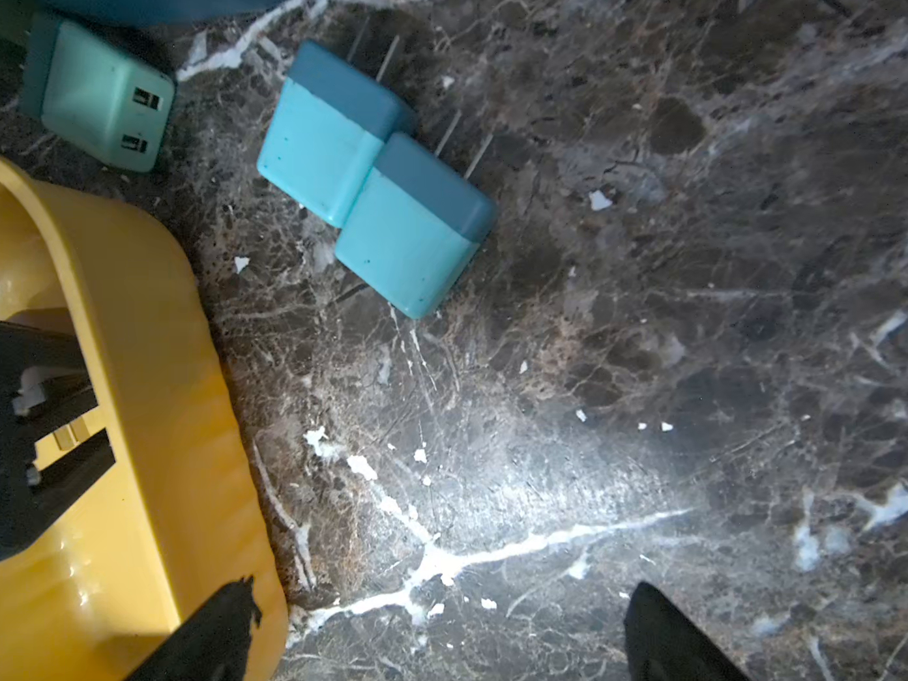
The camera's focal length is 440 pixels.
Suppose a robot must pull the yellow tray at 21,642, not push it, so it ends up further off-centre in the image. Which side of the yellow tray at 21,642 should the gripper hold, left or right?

Left.

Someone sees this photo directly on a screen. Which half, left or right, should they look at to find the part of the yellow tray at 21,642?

Left.

